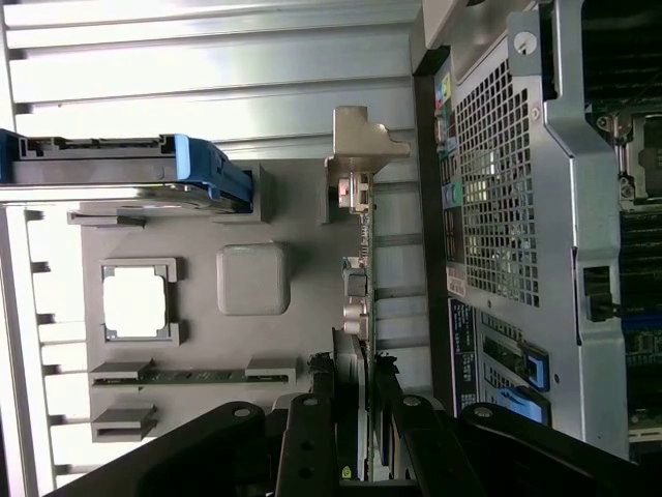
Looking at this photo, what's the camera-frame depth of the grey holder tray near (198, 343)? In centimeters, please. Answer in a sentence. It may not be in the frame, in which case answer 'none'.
The depth is 30.6 cm.

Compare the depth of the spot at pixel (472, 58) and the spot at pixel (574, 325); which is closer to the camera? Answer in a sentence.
It's the spot at pixel (574, 325).

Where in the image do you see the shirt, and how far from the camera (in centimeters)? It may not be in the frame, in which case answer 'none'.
none

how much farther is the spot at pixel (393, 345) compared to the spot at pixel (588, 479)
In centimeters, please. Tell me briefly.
Estimated 24.0 cm.

